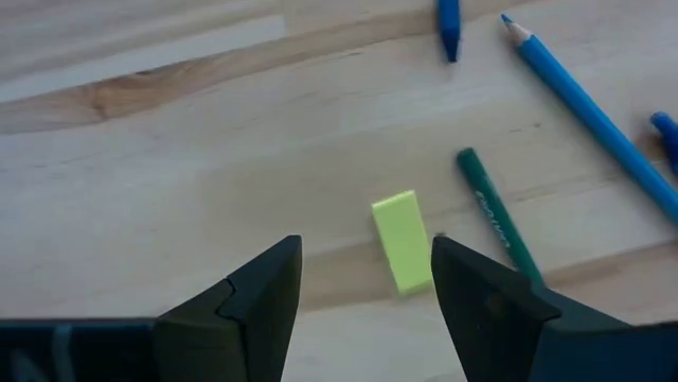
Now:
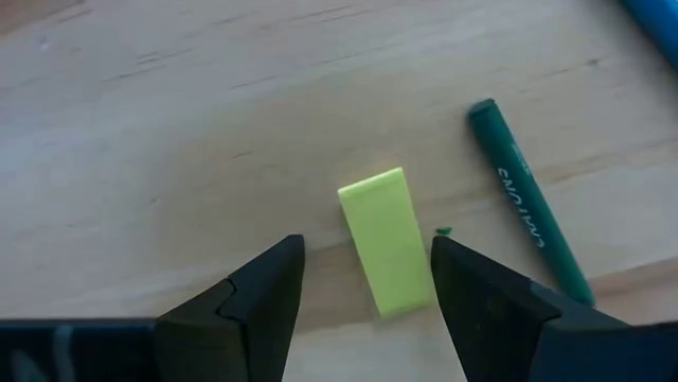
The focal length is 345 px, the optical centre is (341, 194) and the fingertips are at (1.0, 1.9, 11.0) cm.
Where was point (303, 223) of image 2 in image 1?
[344, 227]
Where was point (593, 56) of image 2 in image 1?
[537, 121]
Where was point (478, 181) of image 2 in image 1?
[463, 201]
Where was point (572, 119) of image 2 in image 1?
[525, 160]
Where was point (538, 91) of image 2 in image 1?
[501, 143]
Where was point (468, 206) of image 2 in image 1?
[456, 217]
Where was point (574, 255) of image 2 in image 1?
[531, 253]
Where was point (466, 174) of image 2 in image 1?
[455, 195]
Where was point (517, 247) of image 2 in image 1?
[491, 247]
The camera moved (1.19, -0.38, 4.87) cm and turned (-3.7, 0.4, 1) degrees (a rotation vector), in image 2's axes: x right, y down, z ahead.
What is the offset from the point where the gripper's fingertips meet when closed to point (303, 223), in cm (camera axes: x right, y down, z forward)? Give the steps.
Same point in image 1: (344, 227)
Lens distortion: small
Without the rotation = (344, 227) rotated by (3.7, -0.4, -1) degrees = (342, 205)
Parallax in x = 342 - 303 = 39 px
Pixels from centre = 342 - 341 = 1 px
Depth = (focal length * move right - pixels from centre * move ahead) / parallax = (345 * 1.19 - 1 * 4.87) / 39 = (410.55 - 4.87) / 39 = 405.68 / 39 = 10.4 cm
Right of the camera = (x - centre x) * depth / focal length = (303 - 341) * 10.4 / 345 = -1.1 cm
Down from the camera = (y - centre y) * depth / focal length = (223 - 194) * 10.4 / 345 = 0.9 cm
Offset = (right, down, depth) - fingertips = (-1.1, 0.9, 10.4) - (1.0, 1.9, 11.0) = (-2.1, -1.0, -0.6) cm
Is that point where the fingertips would close? maybe
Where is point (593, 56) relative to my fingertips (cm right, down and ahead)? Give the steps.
Same point in image 1: (537, 121)
Lens distortion: small
Without the rotation = (537, 121) rotated by (3.7, -0.4, -1) degrees = (535, 94)
Parallax in x = 535 - 593 = -58 px
Pixels from centre = 535 - 341 = 194 px
Depth = (focal length * move right - pixels from centre * move ahead) / parallax = (345 * 1.19 - 194 * 4.87) / (-58) = (410.55 - 944.78) / (-58) = -534.23 / (-58) = 9.2 cm
Right of the camera = (x - centre x) * depth / focal length = (593 - 341) * 9.2 / 345 = 6.7 cm
Down from the camera = (y - centre y) * depth / focal length = (56 - 194) * 9.2 / 345 = -3.7 cm
Offset = (right, down, depth) - fingertips = (6.7, -3.7, 9.2) - (1.0, 1.9, 11.0) = (5.7, -5.6, -1.8) cm
Is that point where the fingertips would close? no
